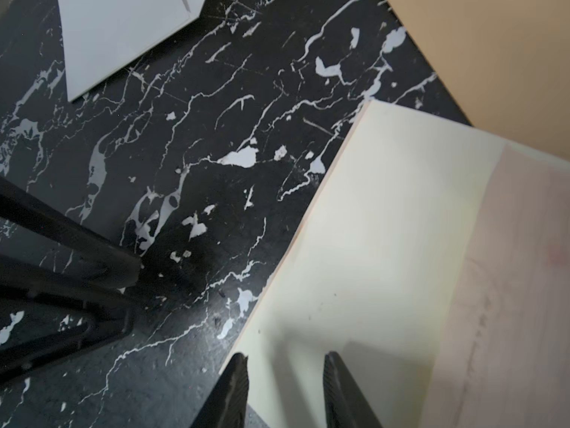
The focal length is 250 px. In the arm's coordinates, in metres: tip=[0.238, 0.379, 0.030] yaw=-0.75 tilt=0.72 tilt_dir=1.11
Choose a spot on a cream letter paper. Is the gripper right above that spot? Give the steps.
Cream letter paper: at (365, 246)
Where the gripper would land: (296, 352)
Offset right in the picture: about 0.032 m
Offset up in the picture: about 0.043 m
Picture right, in the arm's axes = (cos(yaw), sin(yaw)) = (cos(-0.75), sin(-0.75)) = (0.732, -0.682)
Picture up, in the arm's axes = (-sin(yaw), cos(yaw)) = (0.682, 0.732)
Move = offset right * picture right + offset up * picture up = 0.032 * (0.732, -0.682) + 0.043 * (0.682, 0.732) = (0.053, 0.010) m
Goal = tip + move = (0.238, 0.379) + (0.053, 0.010) = (0.291, 0.389) m
Length of the move = sqrt(0.053^2 + 0.010^2) = 0.054 m
Lined up (within 0.02 m)? 0.054 >= 0.02, so no
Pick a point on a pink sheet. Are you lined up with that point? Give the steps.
Pink sheet: at (559, 304)
Where the gripper would land: (296, 352)
Offset right in the picture: about 0.098 m
Offset up in the picture: about 0.022 m
Picture right, in the arm's axes = (cos(yaw), sin(yaw)) = (cos(-0.75), sin(-0.75)) = (0.732, -0.682)
Picture up, in the arm's axes = (-sin(yaw), cos(yaw)) = (0.682, 0.732)
Move = offset right * picture right + offset up * picture up = 0.098 * (0.732, -0.682) + 0.022 * (0.682, 0.732) = (0.087, -0.051) m
Goal = tip + move = (0.238, 0.379) + (0.087, -0.051) = (0.325, 0.328) m
Length of the move = sqrt(0.087^2 + (-0.051)^2) = 0.101 m
Lined up (within 0.02 m)? 0.101 >= 0.02, so no
